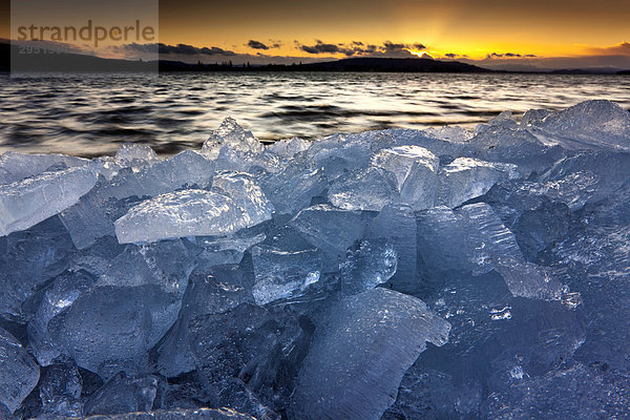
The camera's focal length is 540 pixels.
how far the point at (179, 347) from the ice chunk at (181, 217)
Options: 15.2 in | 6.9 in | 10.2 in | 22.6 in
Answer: 6.9 in
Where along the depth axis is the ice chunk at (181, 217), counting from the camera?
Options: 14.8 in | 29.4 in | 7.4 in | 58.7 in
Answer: 29.4 in
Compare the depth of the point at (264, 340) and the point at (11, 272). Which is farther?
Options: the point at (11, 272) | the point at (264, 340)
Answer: the point at (11, 272)
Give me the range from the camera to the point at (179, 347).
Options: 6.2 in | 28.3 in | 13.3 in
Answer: 28.3 in
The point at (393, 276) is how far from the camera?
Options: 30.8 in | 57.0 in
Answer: 30.8 in
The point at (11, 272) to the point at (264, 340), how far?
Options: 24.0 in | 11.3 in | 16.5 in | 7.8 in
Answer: 16.5 in
